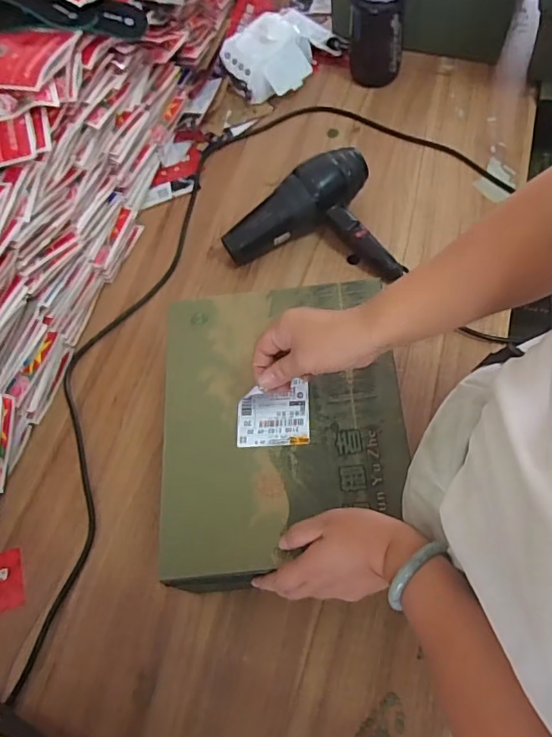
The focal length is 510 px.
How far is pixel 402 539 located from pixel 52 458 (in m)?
0.48

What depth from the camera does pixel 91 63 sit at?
0.73m

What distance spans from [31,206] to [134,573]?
452mm

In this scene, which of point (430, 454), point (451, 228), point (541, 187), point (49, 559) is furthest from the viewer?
point (451, 228)

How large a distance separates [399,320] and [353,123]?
645 mm

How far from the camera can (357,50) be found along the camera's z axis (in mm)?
995

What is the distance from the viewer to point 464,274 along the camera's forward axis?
390 millimetres

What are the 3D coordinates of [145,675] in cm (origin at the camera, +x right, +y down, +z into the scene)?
(-14.2, 33.7, 53.4)

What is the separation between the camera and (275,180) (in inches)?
35.50

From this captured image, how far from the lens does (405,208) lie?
81.9 centimetres

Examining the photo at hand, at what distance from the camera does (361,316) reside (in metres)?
0.42

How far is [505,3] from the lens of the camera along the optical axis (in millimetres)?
1322

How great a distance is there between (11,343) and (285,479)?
15.51 inches

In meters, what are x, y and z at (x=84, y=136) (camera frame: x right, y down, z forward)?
(-0.248, -0.302, 0.743)

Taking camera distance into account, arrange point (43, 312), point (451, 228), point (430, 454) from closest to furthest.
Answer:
point (430, 454)
point (43, 312)
point (451, 228)

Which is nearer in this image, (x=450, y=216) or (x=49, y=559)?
(x=49, y=559)

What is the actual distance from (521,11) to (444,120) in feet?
1.17

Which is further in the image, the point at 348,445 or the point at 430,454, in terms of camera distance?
the point at 348,445

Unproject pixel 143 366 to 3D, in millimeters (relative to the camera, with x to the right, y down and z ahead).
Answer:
(-182, 2, 741)

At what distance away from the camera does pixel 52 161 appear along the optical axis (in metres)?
0.69

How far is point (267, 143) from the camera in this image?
0.94 m

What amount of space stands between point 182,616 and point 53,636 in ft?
0.48

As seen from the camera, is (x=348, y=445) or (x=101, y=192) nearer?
(x=348, y=445)
